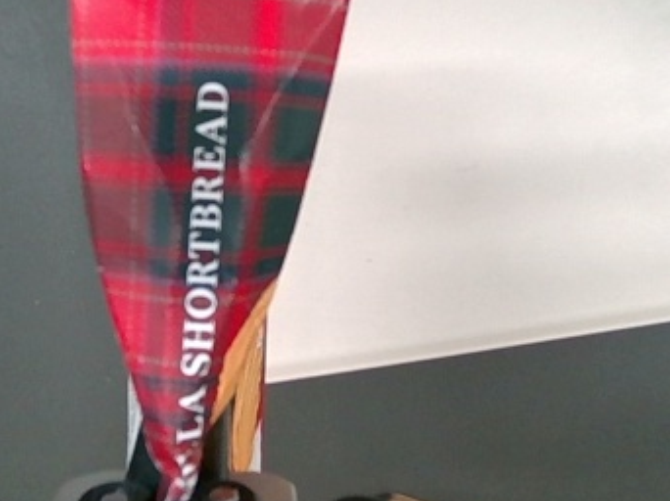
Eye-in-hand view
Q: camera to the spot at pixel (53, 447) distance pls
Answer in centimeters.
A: 43.1
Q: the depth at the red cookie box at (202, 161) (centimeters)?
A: 10.3
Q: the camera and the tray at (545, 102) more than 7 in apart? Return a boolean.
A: true
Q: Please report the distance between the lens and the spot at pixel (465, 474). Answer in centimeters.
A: 48.3
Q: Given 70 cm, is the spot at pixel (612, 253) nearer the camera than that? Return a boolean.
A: true
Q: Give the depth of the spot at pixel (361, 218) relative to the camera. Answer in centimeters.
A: 43.0
